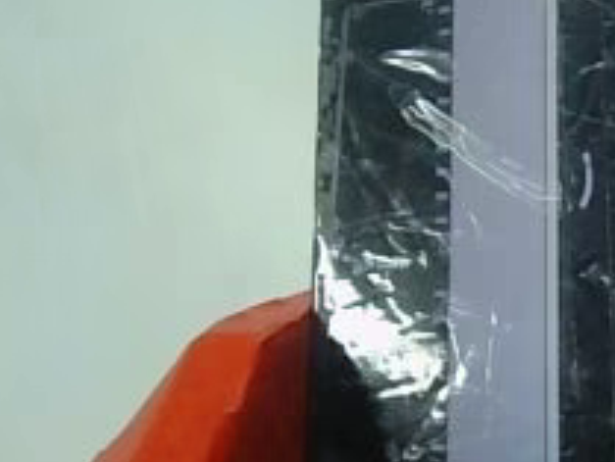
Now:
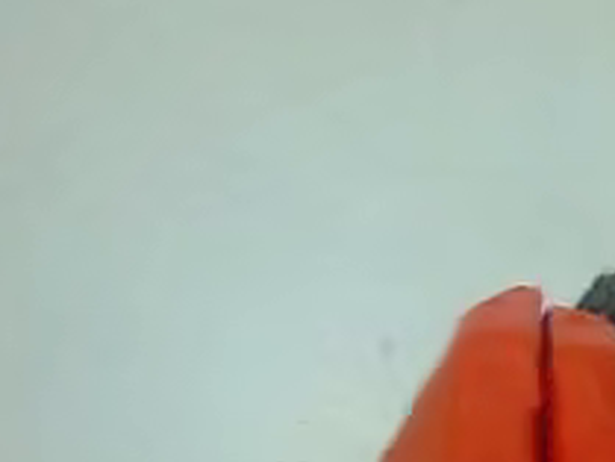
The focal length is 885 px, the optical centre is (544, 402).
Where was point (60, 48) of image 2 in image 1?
out of view
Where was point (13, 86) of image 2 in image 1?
out of view
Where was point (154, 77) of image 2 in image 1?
out of view
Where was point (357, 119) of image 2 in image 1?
out of view
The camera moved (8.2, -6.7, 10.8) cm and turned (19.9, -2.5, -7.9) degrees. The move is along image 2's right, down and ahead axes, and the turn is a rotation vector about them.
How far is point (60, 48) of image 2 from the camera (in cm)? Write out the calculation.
Match in image 1: out of view, so can't triangulate
Depth by eye ≈ 24.3 cm
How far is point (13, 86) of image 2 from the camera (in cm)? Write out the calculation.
Match in image 1: out of view, so can't triangulate
Depth by eye ≈ 23.0 cm
